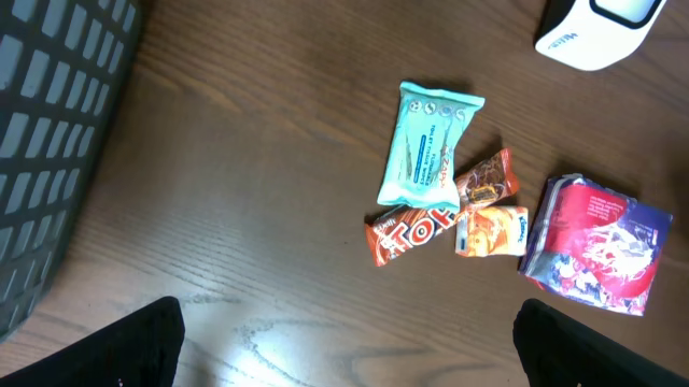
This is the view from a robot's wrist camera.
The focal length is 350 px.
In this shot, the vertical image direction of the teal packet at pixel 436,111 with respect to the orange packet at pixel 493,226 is up.
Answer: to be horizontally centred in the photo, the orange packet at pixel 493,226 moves left.
